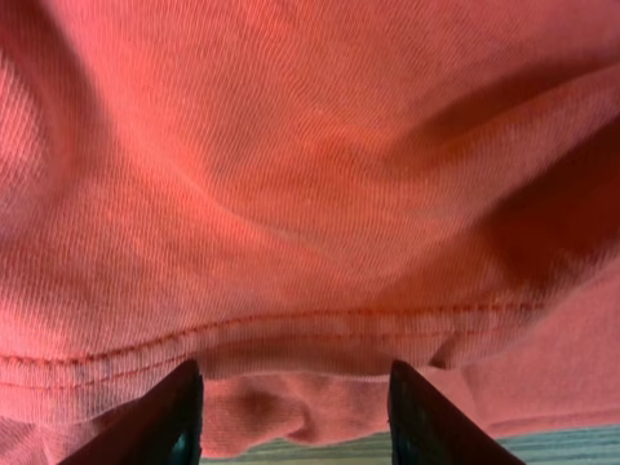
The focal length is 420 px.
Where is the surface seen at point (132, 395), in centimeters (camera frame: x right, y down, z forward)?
(-3.7, 3.4, 8.5)

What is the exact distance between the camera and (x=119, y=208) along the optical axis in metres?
0.080

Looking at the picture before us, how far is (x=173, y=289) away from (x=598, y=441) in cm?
15.3

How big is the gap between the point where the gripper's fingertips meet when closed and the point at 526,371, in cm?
6.7

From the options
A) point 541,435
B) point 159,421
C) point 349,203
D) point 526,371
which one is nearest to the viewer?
point 159,421

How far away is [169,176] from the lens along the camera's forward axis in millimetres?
82

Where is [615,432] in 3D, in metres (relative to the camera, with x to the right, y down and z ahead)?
(0.104, 0.068, 0.144)

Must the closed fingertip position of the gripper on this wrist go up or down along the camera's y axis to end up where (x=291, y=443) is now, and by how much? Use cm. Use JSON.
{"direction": "down", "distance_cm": 3.5}

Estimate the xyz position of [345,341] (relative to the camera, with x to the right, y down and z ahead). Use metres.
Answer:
(0.008, 0.026, 0.100)

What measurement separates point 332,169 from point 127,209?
0.136ft

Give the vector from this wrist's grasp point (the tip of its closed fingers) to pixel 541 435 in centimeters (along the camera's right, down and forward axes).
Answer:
(8.2, 3.5, 4.7)

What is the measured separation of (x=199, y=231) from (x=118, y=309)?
0.072 ft

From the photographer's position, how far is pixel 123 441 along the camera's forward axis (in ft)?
0.195

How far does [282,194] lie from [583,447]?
0.472ft

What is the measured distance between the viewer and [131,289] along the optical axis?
0.083 m

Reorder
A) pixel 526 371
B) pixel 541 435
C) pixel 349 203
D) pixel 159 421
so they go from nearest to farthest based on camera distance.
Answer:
pixel 159 421
pixel 349 203
pixel 526 371
pixel 541 435

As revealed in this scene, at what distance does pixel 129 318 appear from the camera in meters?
0.083

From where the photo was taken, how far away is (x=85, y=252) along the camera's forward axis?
0.257 ft

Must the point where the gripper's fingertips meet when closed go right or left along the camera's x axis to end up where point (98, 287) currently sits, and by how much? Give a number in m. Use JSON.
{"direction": "left", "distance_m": 0.038}

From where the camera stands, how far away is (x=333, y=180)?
0.283 ft

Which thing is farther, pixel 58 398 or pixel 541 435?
pixel 541 435

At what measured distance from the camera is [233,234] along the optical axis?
8.8 centimetres

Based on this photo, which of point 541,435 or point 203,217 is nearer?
point 203,217

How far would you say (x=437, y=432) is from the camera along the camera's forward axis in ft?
0.211

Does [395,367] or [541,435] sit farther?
[541,435]

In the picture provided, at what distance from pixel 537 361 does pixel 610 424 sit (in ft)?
0.162

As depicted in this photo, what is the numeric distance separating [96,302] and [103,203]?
0.019 metres
